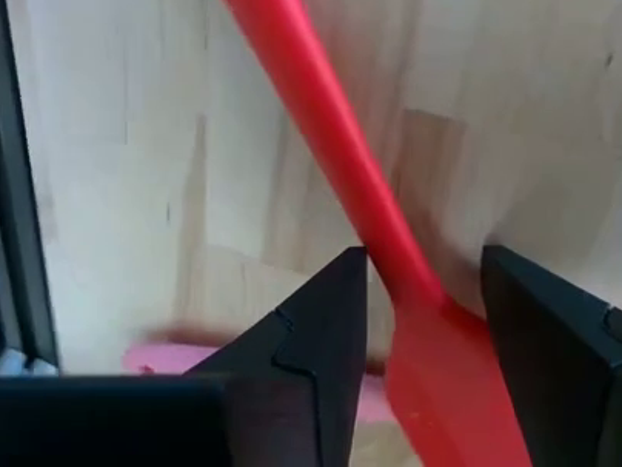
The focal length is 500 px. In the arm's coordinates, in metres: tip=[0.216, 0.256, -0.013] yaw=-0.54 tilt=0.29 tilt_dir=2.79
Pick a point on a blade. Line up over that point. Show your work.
Blade: at (419, 290)
Spot straight below the gripper: (436, 271)
Offset right in the picture: about -0.001 m
Offset up in the picture: about 0.003 m
Picture right, in the arm's axes = (cos(yaw), sin(yaw)) = (cos(-0.54), sin(-0.54)) = (0.858, -0.514)
Picture up, in the arm's axes = (-sin(yaw), cos(yaw)) = (0.514, 0.858)
Move = offset right * picture right + offset up * picture up = -0.001 * (0.858, -0.514) + 0.003 * (0.514, 0.858) = (0.001, 0.003) m
Goal = tip + move = (0.216, 0.256) + (0.001, 0.003) = (0.217, 0.259) m
Distance to move = sqrt(0.001^2 + 0.003^2) = 0.003 m
Already lined up (within 0.02 m)? 0.003 < 0.02, so yes
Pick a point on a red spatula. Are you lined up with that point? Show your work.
Red spatula: at (314, 96)
Spot straight below the gripper: (436, 271)
Offset right in the picture: about -0.020 m
Offset up in the picture: about 0.041 m
Picture right, in the arm's axes = (cos(yaw), sin(yaw)) = (cos(-0.54), sin(-0.54)) = (0.858, -0.514)
Picture up, in the arm's axes = (-sin(yaw), cos(yaw)) = (0.514, 0.858)
Move = offset right * picture right + offset up * picture up = -0.020 * (0.858, -0.514) + 0.041 * (0.514, 0.858) = (0.004, 0.045) m
Goal = tip + move = (0.216, 0.256) + (0.004, 0.045) = (0.220, 0.301) m
Distance to move = sqrt(0.004^2 + 0.045^2) = 0.045 m
Lined up (within 0.02 m)? 0.045 >= 0.02, so no
